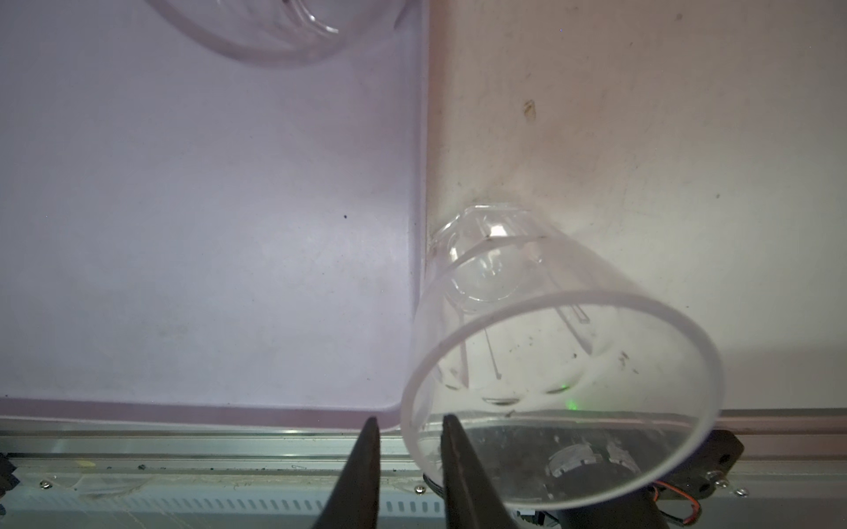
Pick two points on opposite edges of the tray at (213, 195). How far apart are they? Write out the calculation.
True span ≈ 22.7 cm
Edge pixels: (209, 423), (213, 53)
Span in the image = √((213 − 209)² + (423 − 53)²) = 370 px
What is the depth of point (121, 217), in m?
0.159
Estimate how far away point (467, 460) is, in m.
0.076
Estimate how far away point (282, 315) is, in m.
0.182
